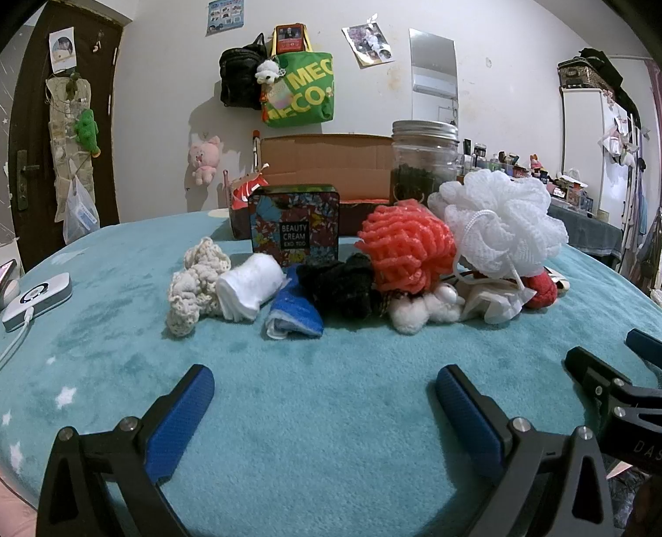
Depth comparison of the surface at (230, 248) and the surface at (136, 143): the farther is the surface at (136, 143).
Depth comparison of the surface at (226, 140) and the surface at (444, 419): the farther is the surface at (226, 140).
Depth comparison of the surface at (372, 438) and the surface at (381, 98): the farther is the surface at (381, 98).
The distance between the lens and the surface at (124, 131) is 107 cm.
